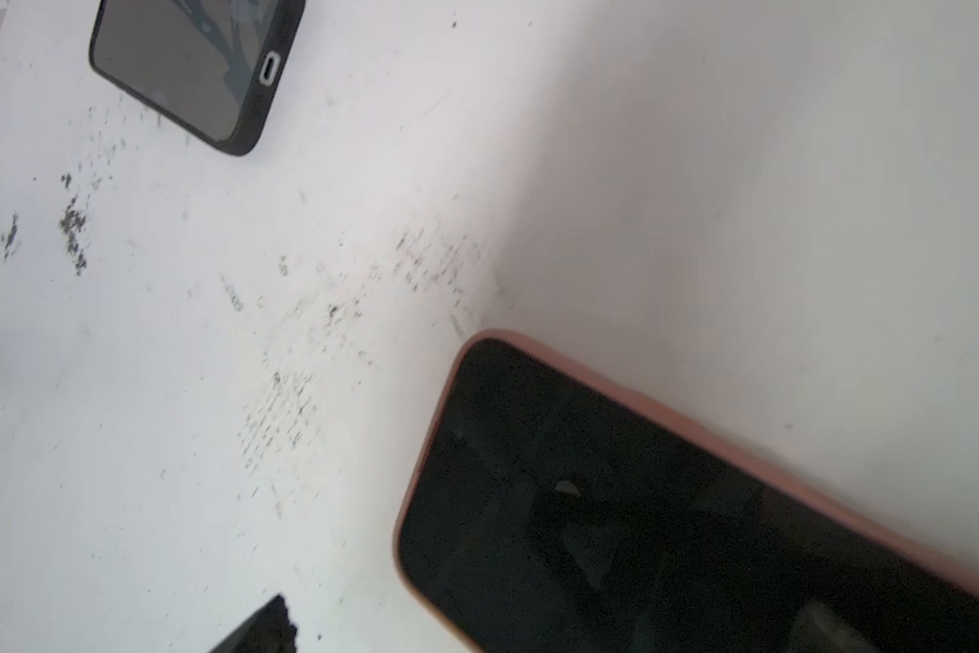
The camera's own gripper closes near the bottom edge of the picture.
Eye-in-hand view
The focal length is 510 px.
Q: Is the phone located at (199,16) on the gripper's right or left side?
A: Left
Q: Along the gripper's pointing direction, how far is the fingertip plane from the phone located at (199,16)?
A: About 0.20 m
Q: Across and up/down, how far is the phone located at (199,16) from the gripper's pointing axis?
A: 0.15 m to the left, 0.10 m up
